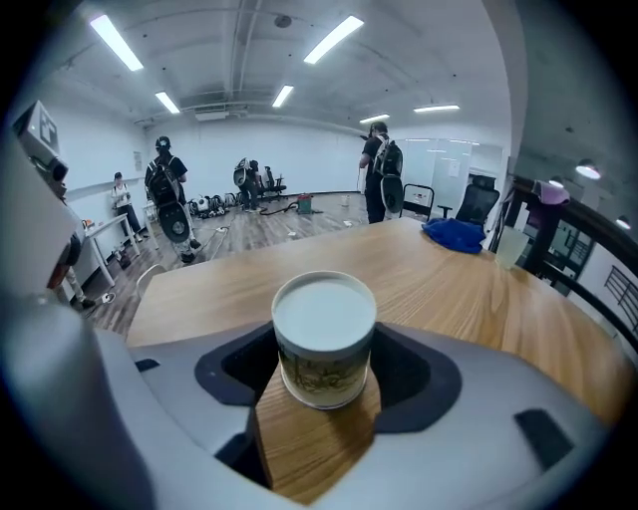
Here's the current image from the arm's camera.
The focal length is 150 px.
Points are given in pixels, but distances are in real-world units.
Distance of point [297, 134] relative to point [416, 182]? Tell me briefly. That's roughly 4.38 m.
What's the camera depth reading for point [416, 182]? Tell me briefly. About 4.26 m from the camera.
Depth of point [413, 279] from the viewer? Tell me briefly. Roughly 0.24 m.
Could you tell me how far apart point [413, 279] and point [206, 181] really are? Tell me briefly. It's about 5.66 m.
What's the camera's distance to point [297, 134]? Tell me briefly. Depth: 4.52 m.
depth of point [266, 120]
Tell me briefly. That's 3.87 m.
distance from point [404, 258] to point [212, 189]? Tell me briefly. I get 5.56 m.
